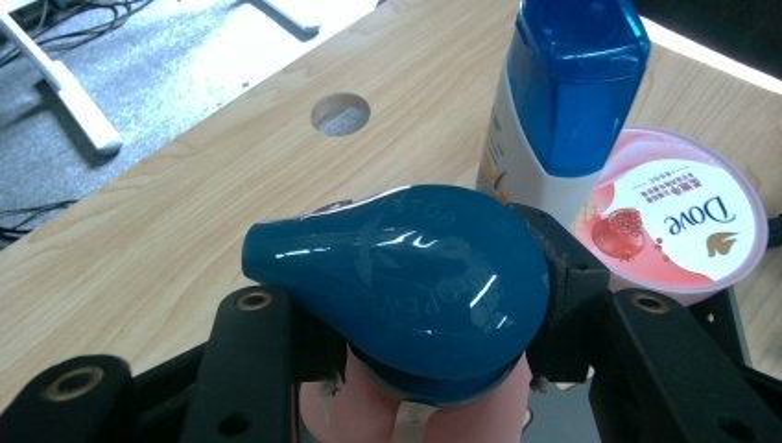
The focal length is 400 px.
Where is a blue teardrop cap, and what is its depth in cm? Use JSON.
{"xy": [414, 264], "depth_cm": 7.3}
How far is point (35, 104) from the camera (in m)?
1.281
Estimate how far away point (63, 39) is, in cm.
145.2
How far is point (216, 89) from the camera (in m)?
1.254
